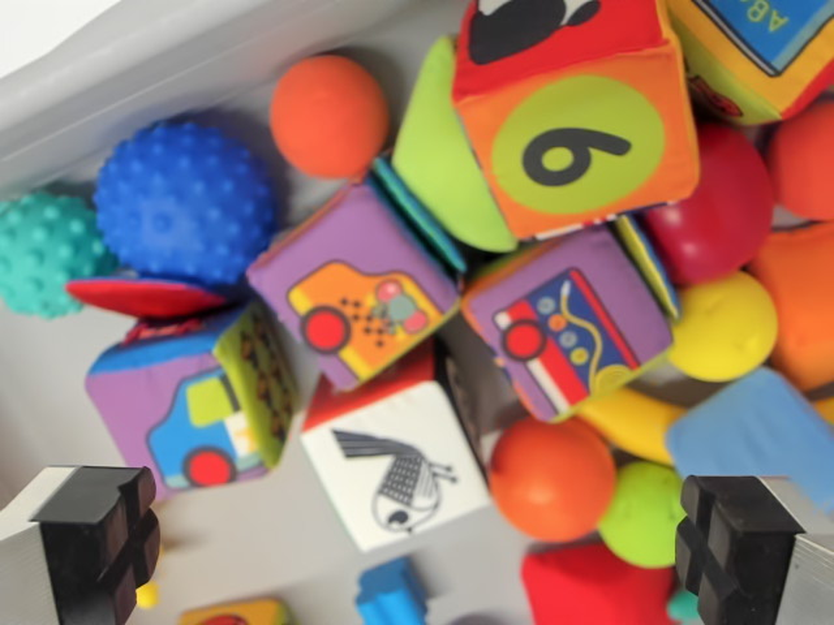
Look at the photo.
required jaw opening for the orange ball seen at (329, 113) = 5.7 centimeters
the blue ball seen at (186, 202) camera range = 30.4 centimeters
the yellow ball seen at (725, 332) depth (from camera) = 34.0 centimeters
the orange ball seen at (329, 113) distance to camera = 31.6 centimeters
